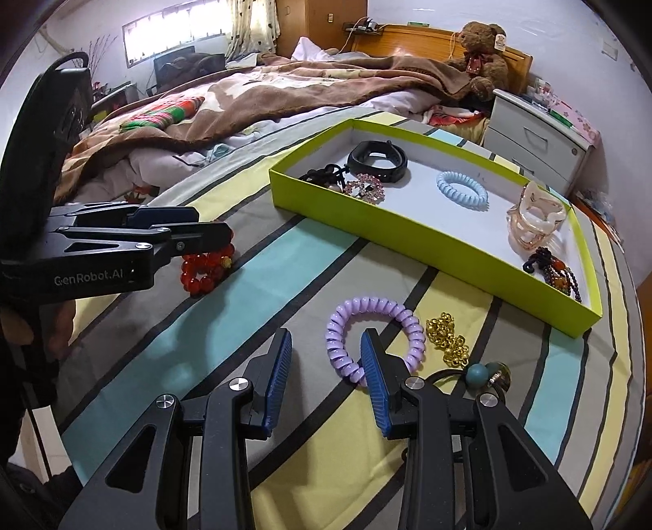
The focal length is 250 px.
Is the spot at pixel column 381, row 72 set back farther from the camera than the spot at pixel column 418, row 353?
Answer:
yes
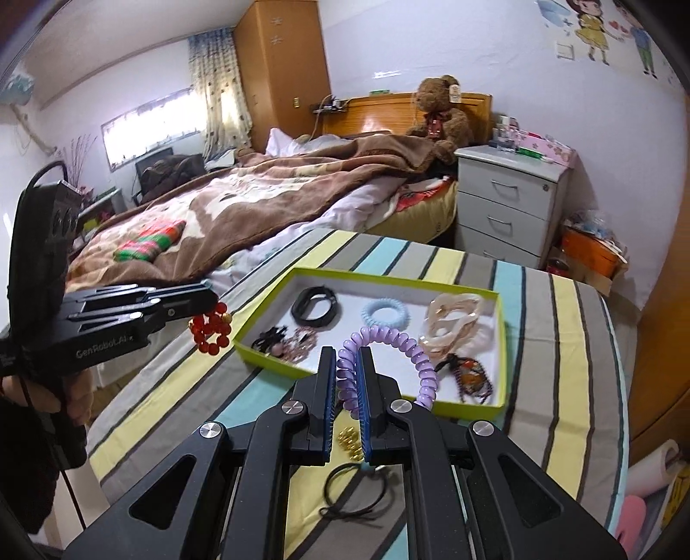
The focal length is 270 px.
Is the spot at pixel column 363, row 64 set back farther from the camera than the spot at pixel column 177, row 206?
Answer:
yes
